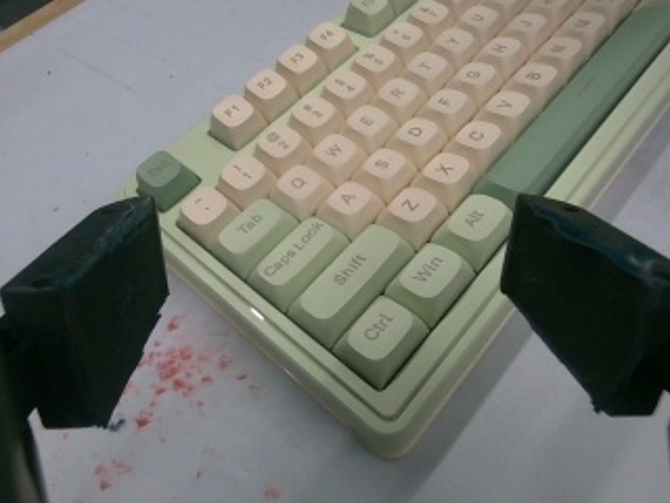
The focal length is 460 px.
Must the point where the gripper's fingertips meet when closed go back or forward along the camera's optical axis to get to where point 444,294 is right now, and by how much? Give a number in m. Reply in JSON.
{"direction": "forward", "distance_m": 0.024}

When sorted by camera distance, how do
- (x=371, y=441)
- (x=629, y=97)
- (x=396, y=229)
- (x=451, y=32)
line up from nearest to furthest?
1. (x=371, y=441)
2. (x=396, y=229)
3. (x=629, y=97)
4. (x=451, y=32)

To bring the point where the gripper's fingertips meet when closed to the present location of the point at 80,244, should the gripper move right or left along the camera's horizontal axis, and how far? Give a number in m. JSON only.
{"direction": "left", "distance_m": 0.044}

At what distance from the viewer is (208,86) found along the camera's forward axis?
10.27 inches

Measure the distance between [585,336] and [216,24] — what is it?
30.5 cm

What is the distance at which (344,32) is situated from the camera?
0.20 metres

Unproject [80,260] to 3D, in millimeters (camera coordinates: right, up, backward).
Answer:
(-42, -2, -72)

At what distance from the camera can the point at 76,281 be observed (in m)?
0.07

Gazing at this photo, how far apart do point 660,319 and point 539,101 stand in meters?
0.12

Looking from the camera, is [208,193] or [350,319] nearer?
[350,319]

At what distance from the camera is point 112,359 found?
7.7cm

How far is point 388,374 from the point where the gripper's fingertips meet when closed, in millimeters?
44

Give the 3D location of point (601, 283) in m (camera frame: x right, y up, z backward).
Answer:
(0.043, -0.005, -0.076)

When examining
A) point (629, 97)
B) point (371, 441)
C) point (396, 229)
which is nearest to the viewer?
point (371, 441)

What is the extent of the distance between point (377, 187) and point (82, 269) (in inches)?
4.13

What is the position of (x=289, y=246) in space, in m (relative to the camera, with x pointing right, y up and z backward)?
(-0.015, 0.002, -0.146)

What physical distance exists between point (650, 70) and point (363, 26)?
0.12 metres

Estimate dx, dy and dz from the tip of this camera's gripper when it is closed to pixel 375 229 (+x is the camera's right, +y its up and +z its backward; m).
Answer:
(0.014, 0.003, -0.038)

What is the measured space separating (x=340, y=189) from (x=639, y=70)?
0.406ft

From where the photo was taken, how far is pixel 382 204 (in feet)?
0.51

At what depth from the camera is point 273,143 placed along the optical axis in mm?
169

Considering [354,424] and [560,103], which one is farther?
[560,103]

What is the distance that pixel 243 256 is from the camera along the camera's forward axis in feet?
0.48

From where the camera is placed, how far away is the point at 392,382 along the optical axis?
12.5 cm

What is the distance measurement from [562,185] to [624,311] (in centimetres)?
9.1

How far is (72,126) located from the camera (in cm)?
26.3

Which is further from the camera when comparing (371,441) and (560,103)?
(560,103)
